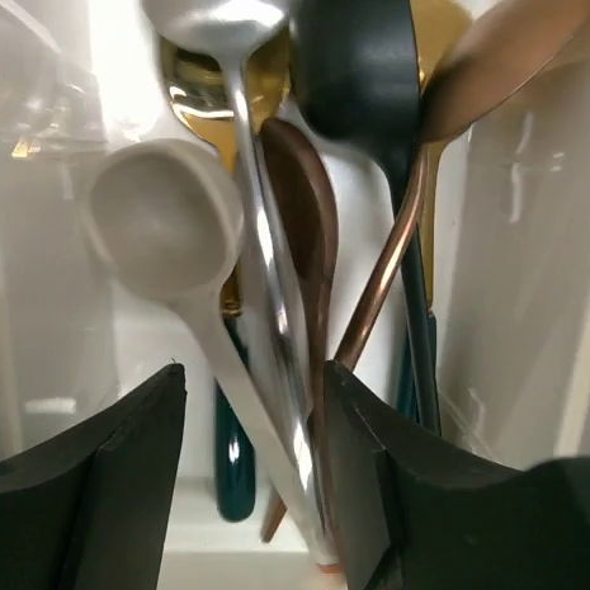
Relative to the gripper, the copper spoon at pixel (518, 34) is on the right.
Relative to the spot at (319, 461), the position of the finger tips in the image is higher.
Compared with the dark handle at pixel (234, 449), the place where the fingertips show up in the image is higher.
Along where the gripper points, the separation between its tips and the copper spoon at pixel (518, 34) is 0.037 metres.
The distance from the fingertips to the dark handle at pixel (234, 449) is 0.050 metres.
